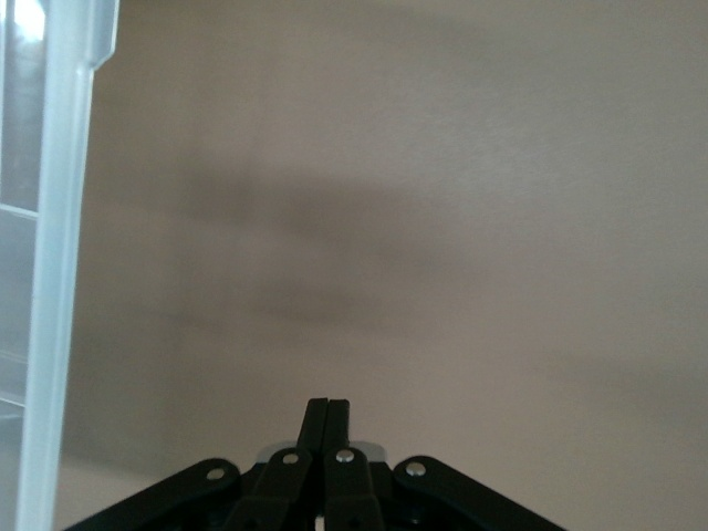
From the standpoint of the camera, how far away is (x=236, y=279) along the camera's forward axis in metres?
0.330

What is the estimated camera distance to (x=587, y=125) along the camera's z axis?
0.283 m

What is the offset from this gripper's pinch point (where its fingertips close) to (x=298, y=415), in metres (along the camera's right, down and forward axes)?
(-0.037, 0.061, 0.185)

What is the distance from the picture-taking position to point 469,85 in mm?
285

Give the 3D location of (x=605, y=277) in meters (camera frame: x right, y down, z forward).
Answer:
(0.177, 0.007, 0.303)

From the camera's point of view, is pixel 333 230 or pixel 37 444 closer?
pixel 37 444

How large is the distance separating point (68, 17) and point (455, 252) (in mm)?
248

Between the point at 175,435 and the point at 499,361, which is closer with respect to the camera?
the point at 499,361

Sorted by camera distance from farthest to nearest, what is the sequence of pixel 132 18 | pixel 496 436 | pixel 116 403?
pixel 116 403 → pixel 496 436 → pixel 132 18

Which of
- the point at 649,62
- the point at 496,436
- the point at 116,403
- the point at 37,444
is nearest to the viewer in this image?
the point at 37,444

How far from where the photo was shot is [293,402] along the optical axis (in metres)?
0.347

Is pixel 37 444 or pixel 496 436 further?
pixel 496 436

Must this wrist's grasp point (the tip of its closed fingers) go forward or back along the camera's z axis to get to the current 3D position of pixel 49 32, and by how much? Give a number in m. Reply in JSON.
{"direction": "back", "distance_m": 0.024}

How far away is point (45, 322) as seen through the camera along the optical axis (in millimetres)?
163

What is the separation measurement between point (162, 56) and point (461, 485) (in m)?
0.325

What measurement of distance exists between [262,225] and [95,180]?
134 mm

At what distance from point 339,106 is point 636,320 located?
26.2 cm

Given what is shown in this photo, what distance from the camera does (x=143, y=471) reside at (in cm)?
37.4

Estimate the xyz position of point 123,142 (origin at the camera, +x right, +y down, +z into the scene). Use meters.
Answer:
(-0.173, -0.093, 0.315)

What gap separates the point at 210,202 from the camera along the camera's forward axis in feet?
1.046

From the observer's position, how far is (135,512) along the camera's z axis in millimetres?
95

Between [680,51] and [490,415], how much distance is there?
0.279 m

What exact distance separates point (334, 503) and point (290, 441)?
0.283 m

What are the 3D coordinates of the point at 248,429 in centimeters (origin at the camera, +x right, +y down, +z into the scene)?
(-9.0, 13.6, 35.6)

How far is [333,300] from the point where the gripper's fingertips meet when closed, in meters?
0.166

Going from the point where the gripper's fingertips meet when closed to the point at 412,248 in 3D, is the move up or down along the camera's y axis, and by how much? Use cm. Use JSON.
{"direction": "up", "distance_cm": 7.3}

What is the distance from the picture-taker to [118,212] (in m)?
0.327
